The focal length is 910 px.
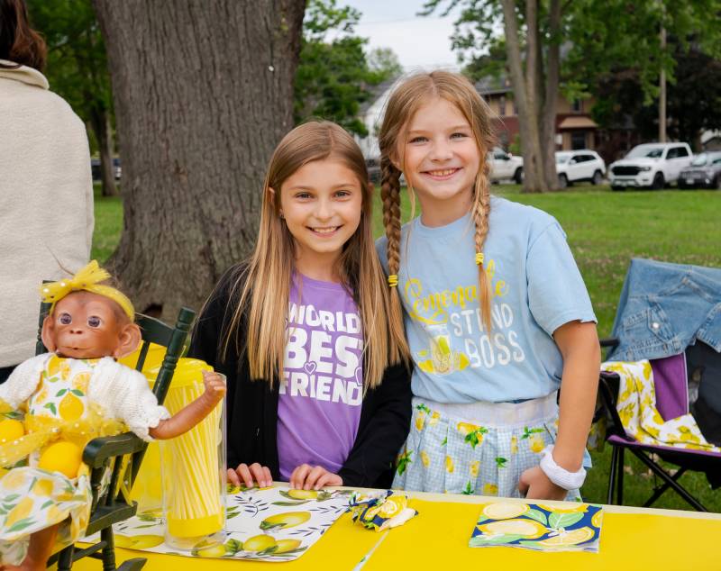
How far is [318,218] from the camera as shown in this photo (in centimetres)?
226

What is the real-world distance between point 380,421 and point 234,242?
3.17 metres

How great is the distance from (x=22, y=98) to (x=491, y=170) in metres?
1.25

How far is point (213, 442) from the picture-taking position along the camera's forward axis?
5.41 ft

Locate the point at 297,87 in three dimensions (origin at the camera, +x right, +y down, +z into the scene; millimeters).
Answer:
(-2065, -6520, 29938)

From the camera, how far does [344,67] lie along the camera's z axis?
31.5m

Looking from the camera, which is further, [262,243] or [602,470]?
[602,470]

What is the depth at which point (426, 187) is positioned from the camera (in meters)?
2.29

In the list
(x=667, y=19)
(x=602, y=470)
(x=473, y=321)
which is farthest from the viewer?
(x=667, y=19)

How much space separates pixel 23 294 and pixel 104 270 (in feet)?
2.92

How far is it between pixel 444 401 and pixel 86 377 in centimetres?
110

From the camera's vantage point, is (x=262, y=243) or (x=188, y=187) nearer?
(x=262, y=243)

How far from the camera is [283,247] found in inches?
94.8

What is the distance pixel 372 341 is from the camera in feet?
7.50

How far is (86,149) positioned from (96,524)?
53.1 inches

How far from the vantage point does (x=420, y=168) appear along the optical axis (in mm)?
2293

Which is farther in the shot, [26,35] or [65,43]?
[65,43]

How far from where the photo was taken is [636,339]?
3.69m

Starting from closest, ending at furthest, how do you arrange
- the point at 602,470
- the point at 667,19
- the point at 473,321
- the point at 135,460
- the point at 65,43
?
the point at 135,460 → the point at 473,321 → the point at 602,470 → the point at 667,19 → the point at 65,43

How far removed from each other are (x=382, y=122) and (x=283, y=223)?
1.25 feet

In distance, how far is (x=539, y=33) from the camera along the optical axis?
2705 cm

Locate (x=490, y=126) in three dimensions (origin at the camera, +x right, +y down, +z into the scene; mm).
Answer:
(342, -418, 2385)

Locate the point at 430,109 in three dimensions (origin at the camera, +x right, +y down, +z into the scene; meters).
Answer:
(0.18, -0.44, 2.29)
